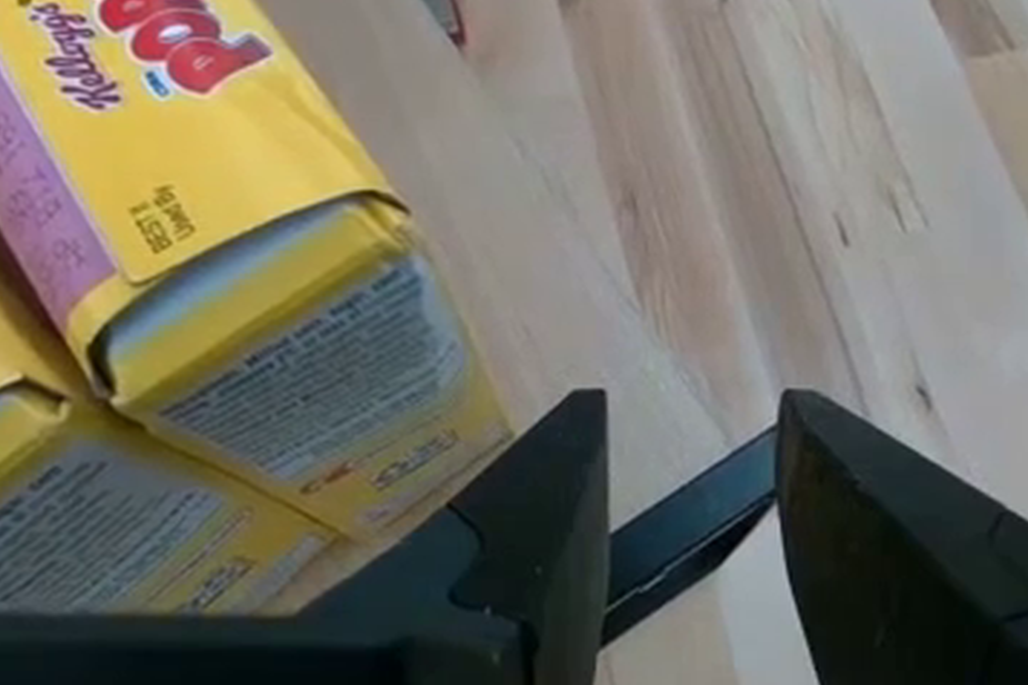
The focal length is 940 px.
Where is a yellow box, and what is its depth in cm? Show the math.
Location: (203, 220)
Endpoints: (41, 298), (332, 111)
Span in pixels = √((332 − 41)² + (298 − 111)²) = 346 px
Real span ≈ 3.7 cm
Depth = focal length × real span ÷ span in pixels = 940 × 3.7 ÷ 346 = 10.1 cm
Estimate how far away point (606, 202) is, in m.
0.411
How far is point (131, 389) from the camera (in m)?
0.098
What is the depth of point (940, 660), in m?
0.065
